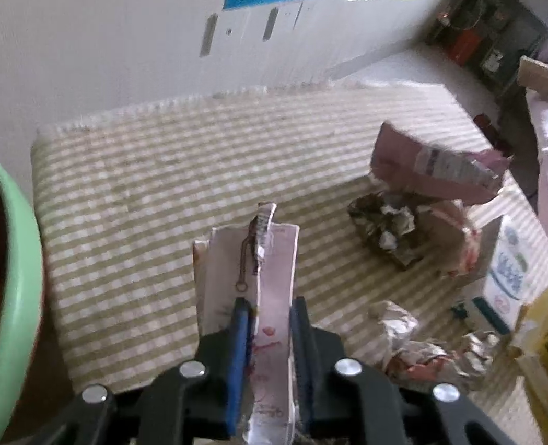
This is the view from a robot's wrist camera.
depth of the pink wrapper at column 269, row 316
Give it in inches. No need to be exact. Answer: 5
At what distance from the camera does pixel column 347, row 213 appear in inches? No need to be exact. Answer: 10
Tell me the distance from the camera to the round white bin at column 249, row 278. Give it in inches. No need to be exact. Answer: No round white bin visible.
